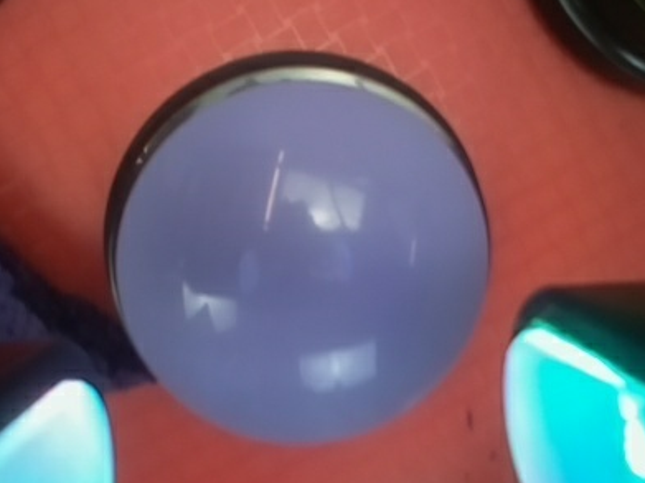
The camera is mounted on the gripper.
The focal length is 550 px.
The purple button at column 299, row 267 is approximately 72 millimetres in width.
